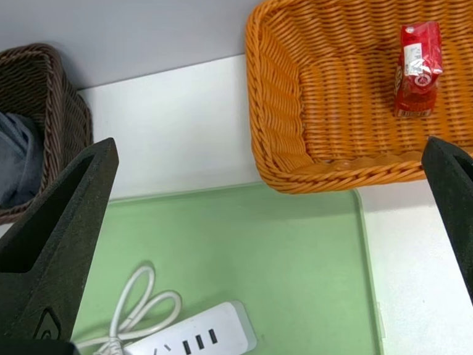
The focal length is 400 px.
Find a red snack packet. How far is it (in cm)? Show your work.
Pixel: (418, 71)
Edge pixels: (398, 67), (442, 70)
Apparent size = √((442 − 398)² + (70 − 67)²) = 44 px
Real size ≈ 3.3 cm
Depth = focal length × real size ÷ apparent size = 400 × 3.3 ÷ 44 = 30.0 cm
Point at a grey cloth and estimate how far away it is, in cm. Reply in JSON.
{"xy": [10, 146], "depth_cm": 47.0}
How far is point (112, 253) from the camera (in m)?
0.463
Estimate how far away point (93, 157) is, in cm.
10.7
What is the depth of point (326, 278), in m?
0.387
